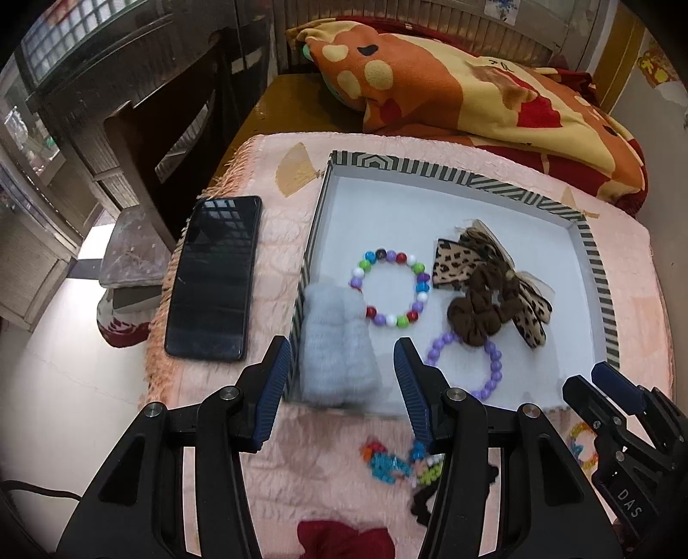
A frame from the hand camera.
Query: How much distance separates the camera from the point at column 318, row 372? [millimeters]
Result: 151
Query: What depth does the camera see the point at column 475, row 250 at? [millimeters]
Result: 218
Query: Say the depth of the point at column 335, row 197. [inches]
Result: 10.1
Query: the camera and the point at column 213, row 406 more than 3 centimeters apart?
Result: Yes.
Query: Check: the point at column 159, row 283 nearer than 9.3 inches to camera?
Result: No.
